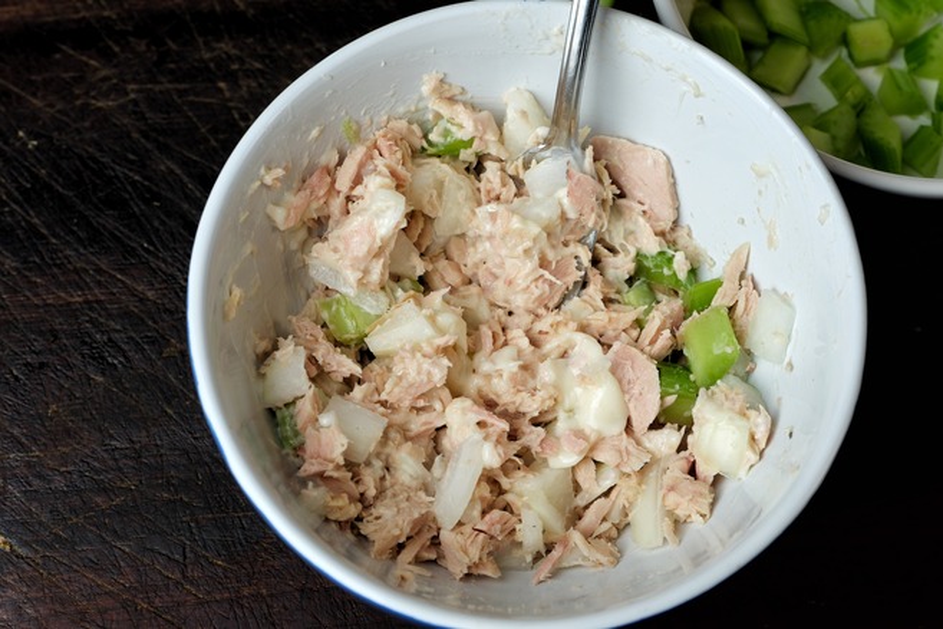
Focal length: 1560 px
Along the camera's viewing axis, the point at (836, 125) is 0.39 metres out.
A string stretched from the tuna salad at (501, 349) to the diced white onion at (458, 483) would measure 0.03 metres.
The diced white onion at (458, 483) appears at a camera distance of 0.33 metres.
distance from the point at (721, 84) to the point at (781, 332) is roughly 0.06 metres
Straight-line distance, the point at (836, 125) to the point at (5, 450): 0.22 metres.
